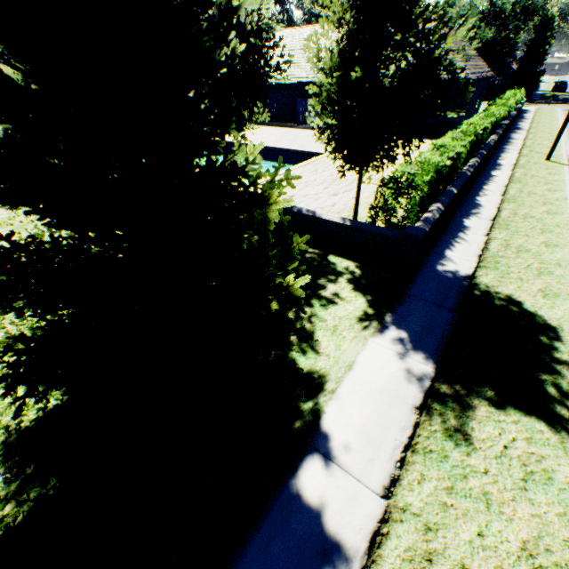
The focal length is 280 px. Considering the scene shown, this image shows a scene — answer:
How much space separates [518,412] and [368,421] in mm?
2195

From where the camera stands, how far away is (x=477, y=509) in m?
3.23

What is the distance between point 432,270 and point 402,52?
16.4 ft

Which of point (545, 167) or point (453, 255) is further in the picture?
point (545, 167)

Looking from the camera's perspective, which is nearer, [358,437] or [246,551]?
[246,551]

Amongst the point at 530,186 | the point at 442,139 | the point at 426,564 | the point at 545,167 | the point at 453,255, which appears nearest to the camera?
the point at 426,564

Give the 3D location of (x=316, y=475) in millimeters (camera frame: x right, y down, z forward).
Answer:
(406, 2387, 3561)

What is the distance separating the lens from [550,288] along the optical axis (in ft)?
20.9

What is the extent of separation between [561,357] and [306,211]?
6479 mm

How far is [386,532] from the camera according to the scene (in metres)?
3.10

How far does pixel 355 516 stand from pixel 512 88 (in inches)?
2447

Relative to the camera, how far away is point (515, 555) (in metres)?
2.92

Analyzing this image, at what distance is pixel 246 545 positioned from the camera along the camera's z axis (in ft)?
10.0

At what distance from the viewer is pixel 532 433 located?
3883 millimetres

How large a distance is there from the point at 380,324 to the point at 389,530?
10.6 feet

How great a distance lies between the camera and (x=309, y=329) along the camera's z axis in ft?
18.8

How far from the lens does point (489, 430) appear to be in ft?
12.9

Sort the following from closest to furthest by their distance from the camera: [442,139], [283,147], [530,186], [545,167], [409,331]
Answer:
[409,331], [442,139], [530,186], [545,167], [283,147]

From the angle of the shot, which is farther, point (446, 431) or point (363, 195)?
point (363, 195)

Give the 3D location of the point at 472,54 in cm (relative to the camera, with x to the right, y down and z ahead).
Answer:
(345, -421, 521)

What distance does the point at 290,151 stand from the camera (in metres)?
19.4

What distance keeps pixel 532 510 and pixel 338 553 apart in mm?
2257

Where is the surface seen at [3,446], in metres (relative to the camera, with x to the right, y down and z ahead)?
(-3.95, 2.28, 4.00)
